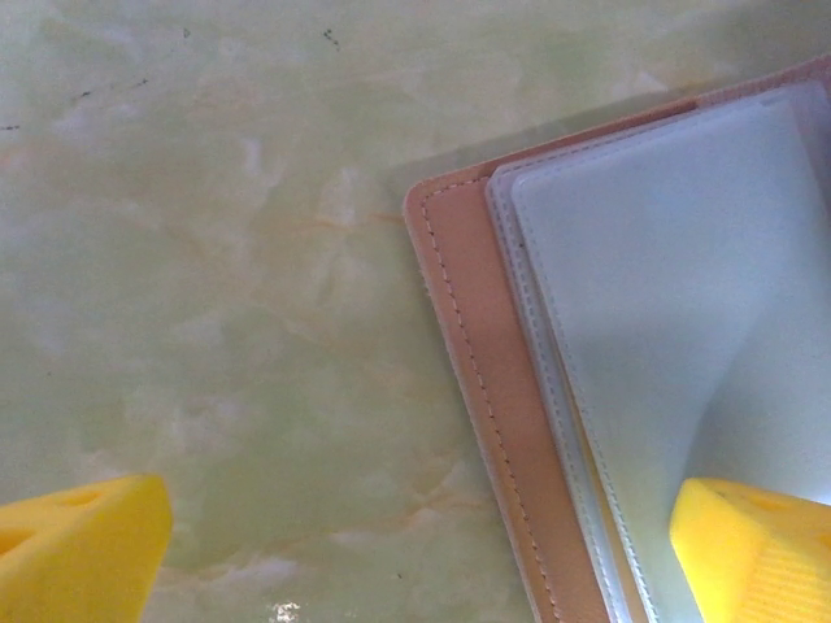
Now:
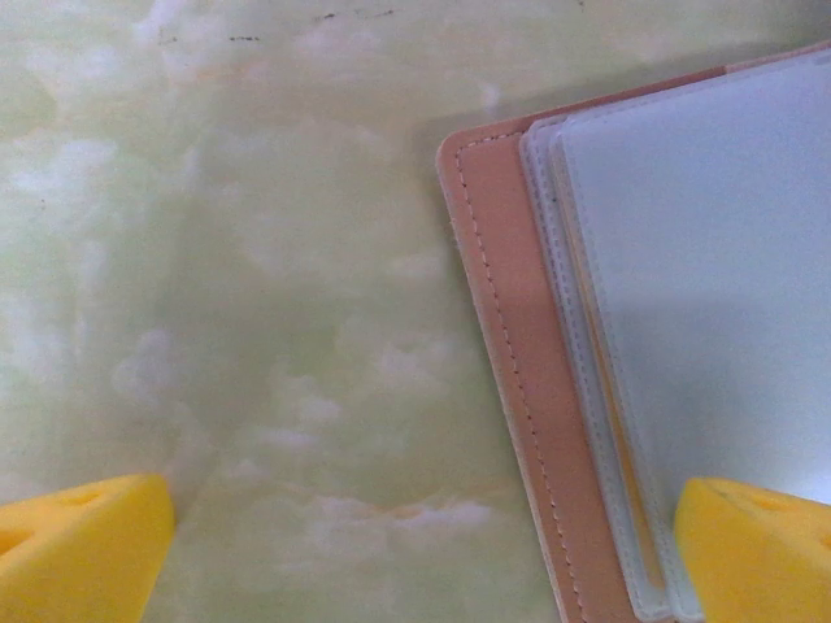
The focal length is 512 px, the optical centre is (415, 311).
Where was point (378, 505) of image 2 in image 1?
[184, 569]
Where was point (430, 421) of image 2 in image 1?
[226, 481]
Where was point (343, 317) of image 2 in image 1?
[130, 389]
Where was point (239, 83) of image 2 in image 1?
[5, 173]
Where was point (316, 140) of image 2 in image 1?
[85, 219]
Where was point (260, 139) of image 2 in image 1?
[31, 225]
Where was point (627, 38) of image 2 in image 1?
[387, 69]
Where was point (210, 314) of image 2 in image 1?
[2, 401]
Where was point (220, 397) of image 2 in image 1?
[19, 481]
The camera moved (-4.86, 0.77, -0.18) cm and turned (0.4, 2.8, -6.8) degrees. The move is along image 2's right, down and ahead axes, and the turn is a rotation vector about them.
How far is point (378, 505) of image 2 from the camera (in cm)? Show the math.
In image 1: (184, 569)
Lens distortion: small
With the camera's turn undone = (184, 569) rotated by (-0.4, -2.8, 6.8) degrees = (122, 549)
Shift in x = 122 - 378 = -256 px
Pixels from centre = 122 - 415 = -293 px
Depth = (focal length × move right - pixels from centre × move ahead) / shift = (512 × (-4.86) - (-293) × (-0.18)) / (-256) = (-2488.32 - 52.74) / (-256) = -2541.06 / (-256) = 9.9 cm
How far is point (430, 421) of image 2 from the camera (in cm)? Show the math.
In image 1: (226, 481)
Lens distortion: small
With the camera's turn undone = (226, 481) rotated by (-0.4, -2.8, 6.8) degrees = (177, 463)
Shift in x = 177 - 430 = -253 px
Pixels from centre = 177 - 415 = -238 px
Depth = (focal length × move right - pixels from centre × move ahead) / shift = (512 × (-4.86) - (-238) × (-0.18)) / (-253) = (-2488.32 - 42.84) / (-253) = -2531.16 / (-253) = 10.0 cm
